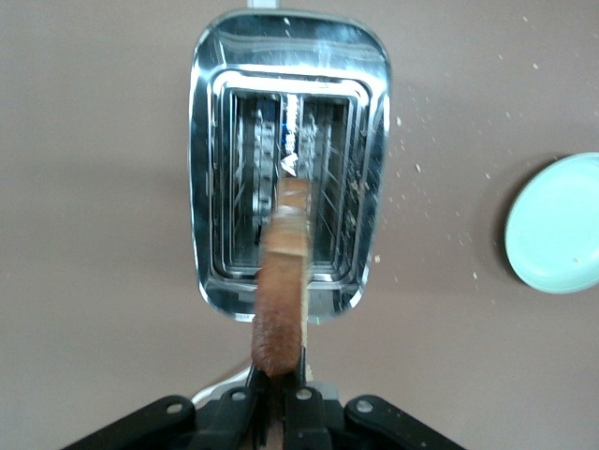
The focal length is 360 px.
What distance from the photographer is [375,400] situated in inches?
4.33

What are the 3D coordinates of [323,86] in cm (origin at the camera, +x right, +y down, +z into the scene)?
(1.5, -10.3, 26.3)

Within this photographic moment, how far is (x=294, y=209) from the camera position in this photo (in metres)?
0.18

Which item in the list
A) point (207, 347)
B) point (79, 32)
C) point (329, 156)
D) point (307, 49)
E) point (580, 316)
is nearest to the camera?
point (307, 49)

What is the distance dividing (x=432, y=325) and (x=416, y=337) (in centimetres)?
3.1

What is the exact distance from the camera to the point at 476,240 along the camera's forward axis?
20.08 inches

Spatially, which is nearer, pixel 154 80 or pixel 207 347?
pixel 154 80

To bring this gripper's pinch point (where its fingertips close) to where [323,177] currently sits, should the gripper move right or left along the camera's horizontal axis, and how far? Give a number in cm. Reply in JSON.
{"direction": "right", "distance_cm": 2.7}

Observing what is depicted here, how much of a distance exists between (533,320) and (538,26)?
41.2cm

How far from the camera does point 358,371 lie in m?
0.56

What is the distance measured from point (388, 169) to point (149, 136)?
300mm

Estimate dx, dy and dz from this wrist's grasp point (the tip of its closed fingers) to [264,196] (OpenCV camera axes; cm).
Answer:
(-2.0, -8.8, 12.8)

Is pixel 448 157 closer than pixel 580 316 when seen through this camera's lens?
Yes

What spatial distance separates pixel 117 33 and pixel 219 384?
486 mm

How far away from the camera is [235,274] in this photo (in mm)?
300

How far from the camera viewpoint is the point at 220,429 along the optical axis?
94mm

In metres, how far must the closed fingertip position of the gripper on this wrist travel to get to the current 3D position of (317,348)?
0.40

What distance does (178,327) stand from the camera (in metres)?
0.52

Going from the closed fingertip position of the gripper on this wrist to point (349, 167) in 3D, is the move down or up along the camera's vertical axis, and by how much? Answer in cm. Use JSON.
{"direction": "up", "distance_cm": 11.0}

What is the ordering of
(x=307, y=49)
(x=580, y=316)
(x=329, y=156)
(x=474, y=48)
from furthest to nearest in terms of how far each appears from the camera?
1. (x=580, y=316)
2. (x=474, y=48)
3. (x=329, y=156)
4. (x=307, y=49)

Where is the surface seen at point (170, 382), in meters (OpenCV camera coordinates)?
(-0.199, 0.231, 0.544)

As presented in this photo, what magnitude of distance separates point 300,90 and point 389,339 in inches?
16.41

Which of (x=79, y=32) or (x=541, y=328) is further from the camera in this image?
(x=541, y=328)

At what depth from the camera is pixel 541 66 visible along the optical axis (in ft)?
1.46

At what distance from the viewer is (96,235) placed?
1.534ft

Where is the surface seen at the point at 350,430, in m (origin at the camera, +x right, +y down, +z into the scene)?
(0.014, 0.060, 0.107)

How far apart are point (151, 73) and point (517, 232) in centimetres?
51.5
